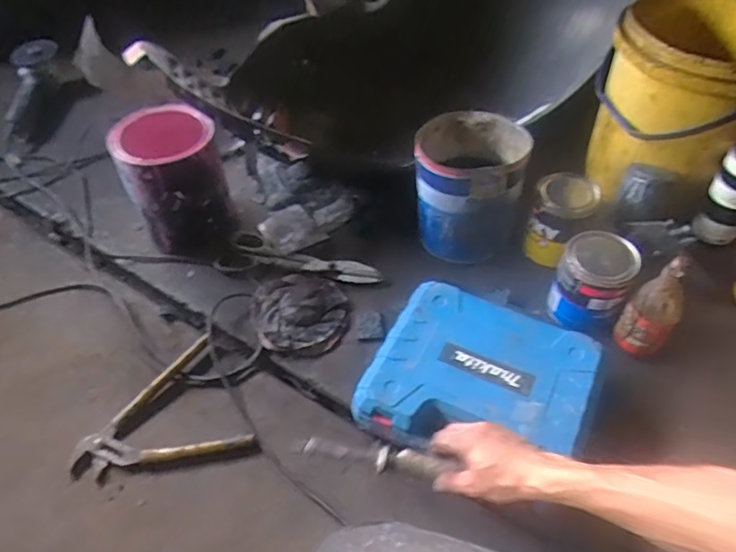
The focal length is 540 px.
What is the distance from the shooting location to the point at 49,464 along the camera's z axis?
0.719 m

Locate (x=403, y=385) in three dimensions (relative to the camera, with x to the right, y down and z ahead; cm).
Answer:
(4.5, 13.9, 68.9)

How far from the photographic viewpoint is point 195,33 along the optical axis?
154.0 cm

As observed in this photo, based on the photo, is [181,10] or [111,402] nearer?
[111,402]

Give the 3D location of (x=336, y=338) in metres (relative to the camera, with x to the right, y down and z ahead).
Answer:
(-0.048, 0.096, 0.822)

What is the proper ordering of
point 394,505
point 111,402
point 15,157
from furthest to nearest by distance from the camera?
point 15,157 → point 111,402 → point 394,505

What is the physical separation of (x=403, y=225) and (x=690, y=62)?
0.464m

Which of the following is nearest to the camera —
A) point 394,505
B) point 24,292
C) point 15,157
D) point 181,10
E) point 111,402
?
point 394,505

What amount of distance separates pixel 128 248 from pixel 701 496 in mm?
911

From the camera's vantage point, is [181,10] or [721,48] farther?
[181,10]

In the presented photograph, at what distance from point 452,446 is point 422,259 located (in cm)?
40.1

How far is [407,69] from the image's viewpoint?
1.266 m

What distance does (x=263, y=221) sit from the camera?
97.3 centimetres

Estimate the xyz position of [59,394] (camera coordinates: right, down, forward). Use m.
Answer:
(-0.454, 0.174, 0.797)

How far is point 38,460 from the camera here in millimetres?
722

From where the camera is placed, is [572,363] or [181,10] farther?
[181,10]

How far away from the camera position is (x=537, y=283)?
2.950 feet

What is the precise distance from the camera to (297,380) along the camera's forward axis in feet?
2.581

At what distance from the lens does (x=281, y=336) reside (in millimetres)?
816

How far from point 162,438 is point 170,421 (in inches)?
0.96

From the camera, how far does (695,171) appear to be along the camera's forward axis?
884 mm

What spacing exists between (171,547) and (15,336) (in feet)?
1.469

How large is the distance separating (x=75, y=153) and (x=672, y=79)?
1079 millimetres
